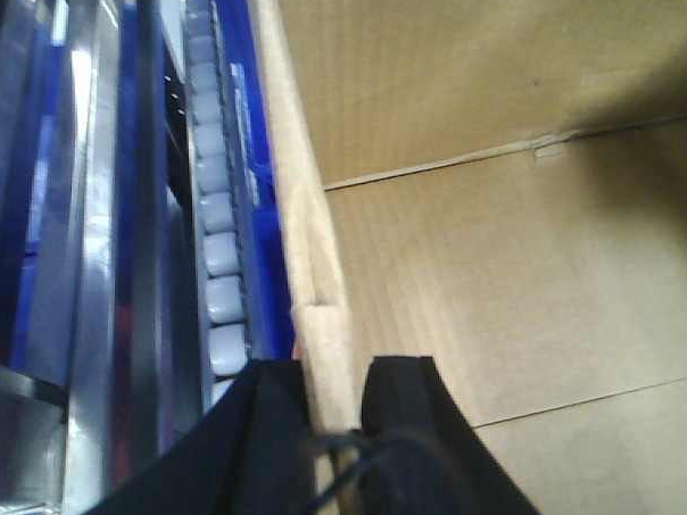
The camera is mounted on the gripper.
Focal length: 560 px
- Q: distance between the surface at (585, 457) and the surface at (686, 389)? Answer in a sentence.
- The distance of the surface at (585, 457) from the surface at (686, 389) is about 66 millimetres.
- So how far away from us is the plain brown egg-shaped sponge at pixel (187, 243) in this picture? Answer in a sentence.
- No plain brown egg-shaped sponge in view, so I can't say.
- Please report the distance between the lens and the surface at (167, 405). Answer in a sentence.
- The picture puts the surface at (167, 405) at a depth of 354 millimetres.
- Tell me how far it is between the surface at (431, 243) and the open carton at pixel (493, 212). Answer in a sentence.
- The actual distance between the surface at (431, 243) and the open carton at pixel (493, 212) is close to 43 millimetres.
